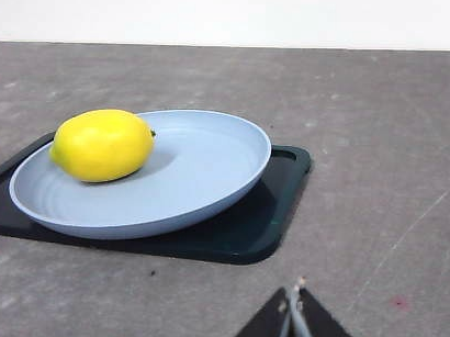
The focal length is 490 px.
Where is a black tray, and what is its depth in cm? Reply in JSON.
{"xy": [243, 234], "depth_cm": 35.1}
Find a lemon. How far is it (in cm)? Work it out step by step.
Pixel: (101, 145)
Edges: (102, 110), (102, 181)
Apparent size = 181 - 110 = 71 px
Actual size ~ 5.7 cm
Distance from the camera = focal length * actual size / apparent size = 490 * 5.7 / 71 = 39.3 cm
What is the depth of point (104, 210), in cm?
37.7
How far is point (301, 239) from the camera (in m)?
0.35
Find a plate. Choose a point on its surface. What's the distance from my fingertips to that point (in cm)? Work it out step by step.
Where the fingertips would meet: pixel (295, 323), depth ~ 12.3 cm
Plate: pixel (209, 157), depth ~ 43.9 cm
Forward = object depth - fingertip depth = 43.9 - 12.3 = 31.6 cm
Right of the fingertips ~ -7.5 cm
Down from the fingertips ~ -7.2 cm
Distance = sqrt(forward**2 + right**2 + down**2) = sqrt(31.6**2 + (-7.5)**2 + (-7.2)**2) = 33.3 cm
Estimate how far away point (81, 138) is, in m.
0.38
